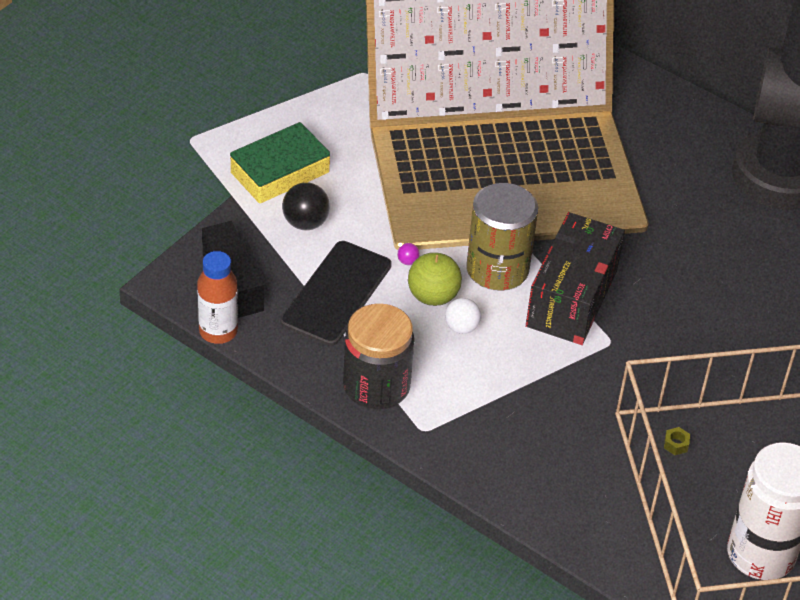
Relative to the camera, the jar at (x=378, y=356) sits at a depth of 209 centimetres.
The distance from the camera to point (x=771, y=557) is 200 centimetres.
As the crow flies, the ball at (x=408, y=253) to the box at (x=574, y=278) is 20 centimetres.
Checking point (x=233, y=52) against point (x=585, y=276), the one with less depth is point (x=585, y=276).
From the viewpoint of this photo, the laptop at (x=495, y=113) is 247 centimetres away.
The camera sees the box at (x=574, y=278) at a depth of 221 centimetres.
In this image, the depth of point (x=332, y=315) is roughly 224 centimetres.
